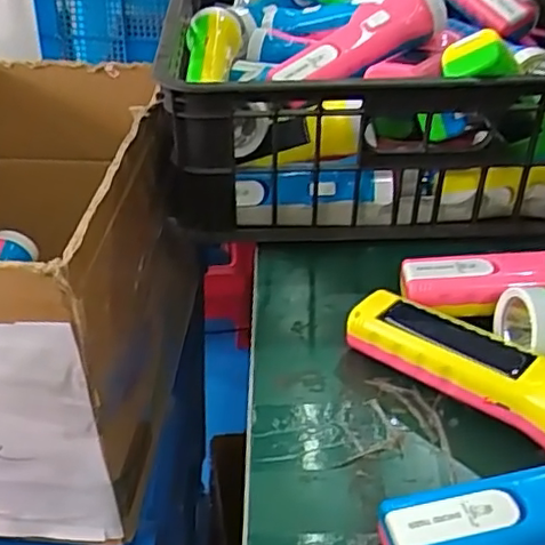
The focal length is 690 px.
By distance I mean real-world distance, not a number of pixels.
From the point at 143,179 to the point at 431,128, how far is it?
0.739 ft

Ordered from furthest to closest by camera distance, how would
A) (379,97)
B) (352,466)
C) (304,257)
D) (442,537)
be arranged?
(304,257) → (379,97) → (352,466) → (442,537)

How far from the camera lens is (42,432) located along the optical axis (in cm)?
45.7

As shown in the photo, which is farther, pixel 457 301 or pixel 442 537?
pixel 457 301

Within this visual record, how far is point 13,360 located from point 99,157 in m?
0.353

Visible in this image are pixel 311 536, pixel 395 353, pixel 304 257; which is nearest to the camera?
pixel 311 536

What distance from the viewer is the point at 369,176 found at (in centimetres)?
54.1

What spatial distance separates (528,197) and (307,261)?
0.178 metres

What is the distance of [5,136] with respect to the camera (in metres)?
0.721

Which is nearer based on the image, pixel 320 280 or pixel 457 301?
pixel 457 301

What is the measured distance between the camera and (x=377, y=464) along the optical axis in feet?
1.263

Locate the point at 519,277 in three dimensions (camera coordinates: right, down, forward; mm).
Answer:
(163, 3, 465)

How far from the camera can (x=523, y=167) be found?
53.1 centimetres

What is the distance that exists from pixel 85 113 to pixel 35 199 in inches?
4.50

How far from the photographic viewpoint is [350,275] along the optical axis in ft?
1.745

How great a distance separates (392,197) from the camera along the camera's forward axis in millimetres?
546

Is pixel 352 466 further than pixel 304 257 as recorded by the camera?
No

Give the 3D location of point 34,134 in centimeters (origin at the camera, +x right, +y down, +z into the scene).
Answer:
(-25.0, -14.6, 72.0)

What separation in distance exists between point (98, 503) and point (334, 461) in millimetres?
205

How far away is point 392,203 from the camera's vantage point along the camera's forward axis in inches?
21.61

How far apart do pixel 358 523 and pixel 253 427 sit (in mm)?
83

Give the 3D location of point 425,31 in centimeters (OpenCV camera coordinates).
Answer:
(12.9, -20.4, 59.2)

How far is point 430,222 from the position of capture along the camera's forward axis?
56.1cm
